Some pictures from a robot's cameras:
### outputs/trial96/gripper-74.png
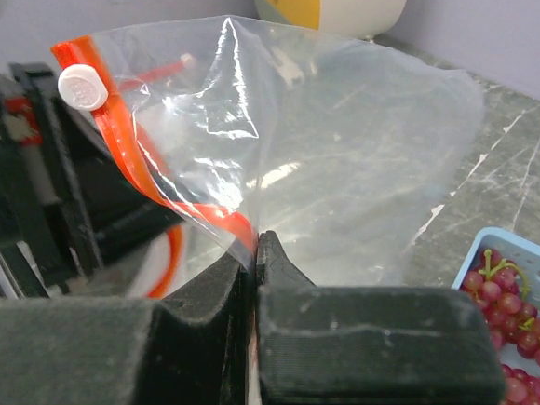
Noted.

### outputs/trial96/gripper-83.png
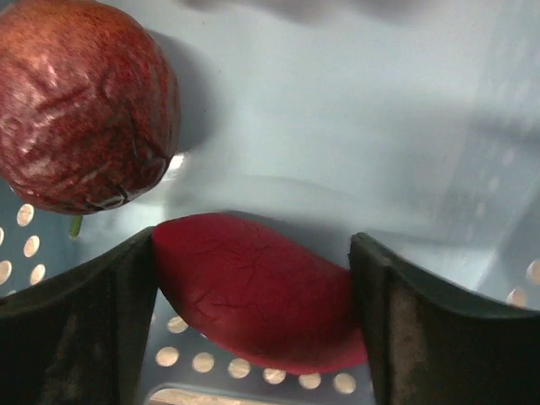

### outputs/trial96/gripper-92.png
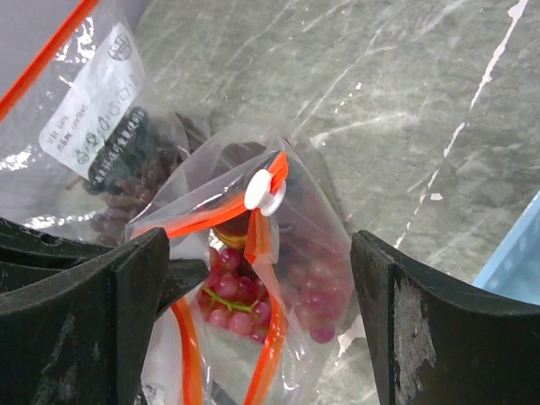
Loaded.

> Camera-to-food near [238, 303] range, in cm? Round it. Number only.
28
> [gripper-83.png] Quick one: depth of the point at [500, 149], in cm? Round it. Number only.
13
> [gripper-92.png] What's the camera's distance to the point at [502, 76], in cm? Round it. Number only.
28
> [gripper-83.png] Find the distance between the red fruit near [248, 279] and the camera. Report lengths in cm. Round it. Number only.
12
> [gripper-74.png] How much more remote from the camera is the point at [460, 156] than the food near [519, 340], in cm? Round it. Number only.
16
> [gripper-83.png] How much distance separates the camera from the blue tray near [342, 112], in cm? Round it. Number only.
13
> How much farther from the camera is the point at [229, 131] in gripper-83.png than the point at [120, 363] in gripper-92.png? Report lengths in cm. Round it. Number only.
3
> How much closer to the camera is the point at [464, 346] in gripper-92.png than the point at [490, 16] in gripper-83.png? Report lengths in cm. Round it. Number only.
5
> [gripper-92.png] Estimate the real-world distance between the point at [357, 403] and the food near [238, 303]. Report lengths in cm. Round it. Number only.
13
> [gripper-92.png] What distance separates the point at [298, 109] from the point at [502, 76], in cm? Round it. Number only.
18
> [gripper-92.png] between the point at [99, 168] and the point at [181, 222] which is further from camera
point at [99, 168]
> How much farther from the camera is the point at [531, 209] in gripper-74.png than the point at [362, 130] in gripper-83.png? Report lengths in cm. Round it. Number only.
33
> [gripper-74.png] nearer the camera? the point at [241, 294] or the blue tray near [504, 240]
point at [241, 294]
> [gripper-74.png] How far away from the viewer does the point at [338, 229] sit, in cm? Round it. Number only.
47
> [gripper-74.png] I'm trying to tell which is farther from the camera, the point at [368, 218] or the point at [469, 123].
point at [469, 123]
